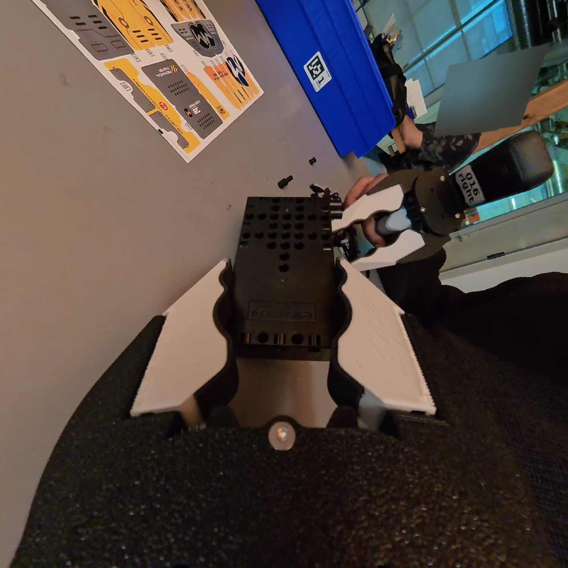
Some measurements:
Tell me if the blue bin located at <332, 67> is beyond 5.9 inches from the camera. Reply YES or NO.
YES
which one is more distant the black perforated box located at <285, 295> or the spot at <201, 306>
The black perforated box located at <285, 295>
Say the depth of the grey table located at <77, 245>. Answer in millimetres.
100 millimetres
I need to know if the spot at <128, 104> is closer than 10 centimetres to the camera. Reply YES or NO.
NO
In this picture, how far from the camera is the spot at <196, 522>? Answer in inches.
1.6 inches
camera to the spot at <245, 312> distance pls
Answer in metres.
0.119 metres
